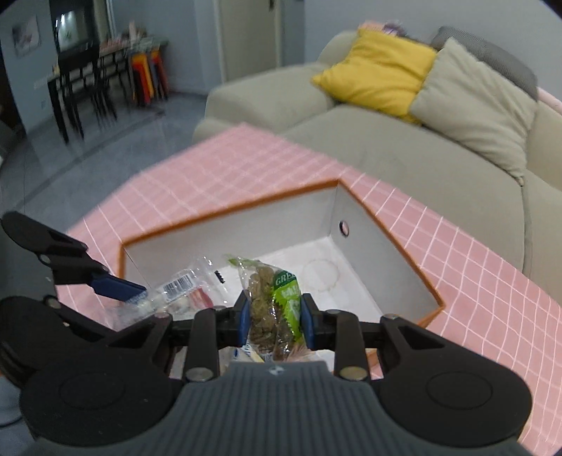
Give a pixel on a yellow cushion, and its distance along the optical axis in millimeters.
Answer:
(376,70), 743 millimeters

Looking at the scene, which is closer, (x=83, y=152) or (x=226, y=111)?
(x=226, y=111)

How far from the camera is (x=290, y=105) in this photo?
0.75m

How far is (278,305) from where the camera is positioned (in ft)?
0.44

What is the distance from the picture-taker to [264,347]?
12.6cm

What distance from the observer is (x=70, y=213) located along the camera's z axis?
45.21 inches

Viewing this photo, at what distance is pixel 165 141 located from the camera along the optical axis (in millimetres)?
1555

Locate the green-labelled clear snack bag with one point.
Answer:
(272,309)

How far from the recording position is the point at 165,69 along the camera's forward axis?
2.12 m

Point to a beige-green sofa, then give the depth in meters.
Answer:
(422, 158), 0.576 meters

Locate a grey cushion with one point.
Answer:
(492,49)

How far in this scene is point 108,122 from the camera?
2.00 metres

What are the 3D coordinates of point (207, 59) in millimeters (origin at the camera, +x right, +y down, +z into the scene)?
(-598, -1506, 1794)

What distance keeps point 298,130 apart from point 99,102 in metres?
2.70

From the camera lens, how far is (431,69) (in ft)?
2.11

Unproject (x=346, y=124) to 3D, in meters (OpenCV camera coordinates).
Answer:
(0.203, -0.335, 0.713)

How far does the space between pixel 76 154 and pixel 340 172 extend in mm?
2200

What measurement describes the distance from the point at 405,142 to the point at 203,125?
24.76 inches

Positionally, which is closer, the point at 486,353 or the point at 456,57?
the point at 486,353

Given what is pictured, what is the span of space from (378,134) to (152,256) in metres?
0.64

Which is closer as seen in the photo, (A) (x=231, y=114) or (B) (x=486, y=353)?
(B) (x=486, y=353)

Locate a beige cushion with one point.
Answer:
(474, 95)
